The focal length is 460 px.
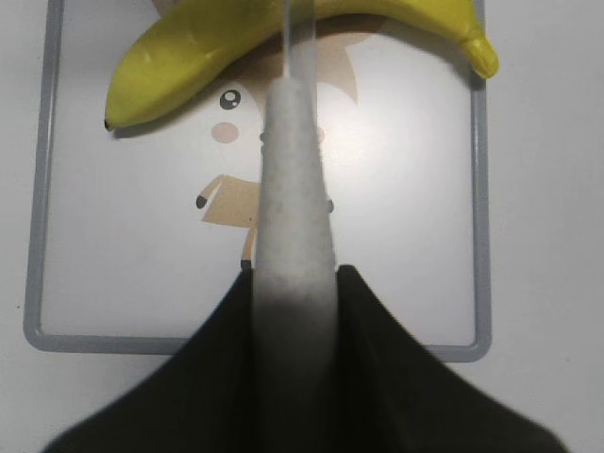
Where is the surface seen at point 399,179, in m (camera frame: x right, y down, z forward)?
(0.047, -0.014, 0.229)

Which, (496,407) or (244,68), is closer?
(496,407)

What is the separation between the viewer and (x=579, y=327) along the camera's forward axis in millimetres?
225

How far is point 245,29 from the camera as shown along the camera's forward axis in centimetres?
20.6

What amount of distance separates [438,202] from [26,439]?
232 millimetres

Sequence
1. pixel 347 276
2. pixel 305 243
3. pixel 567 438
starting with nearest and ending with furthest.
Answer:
pixel 305 243, pixel 347 276, pixel 567 438

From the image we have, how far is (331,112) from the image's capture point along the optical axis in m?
0.232

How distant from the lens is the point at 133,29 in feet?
0.779

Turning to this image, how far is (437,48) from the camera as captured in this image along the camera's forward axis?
0.234 metres

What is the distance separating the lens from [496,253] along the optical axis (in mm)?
228

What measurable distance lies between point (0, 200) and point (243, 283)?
0.626 feet

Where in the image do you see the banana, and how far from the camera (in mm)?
(218, 42), 205 mm

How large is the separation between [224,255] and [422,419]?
0.175 meters

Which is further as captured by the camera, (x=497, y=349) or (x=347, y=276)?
(x=497, y=349)

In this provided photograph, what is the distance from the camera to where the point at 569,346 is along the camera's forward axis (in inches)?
8.81

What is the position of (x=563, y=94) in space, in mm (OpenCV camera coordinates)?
(130, -57, 234)

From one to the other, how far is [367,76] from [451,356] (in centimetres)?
14.2

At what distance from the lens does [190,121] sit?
233mm
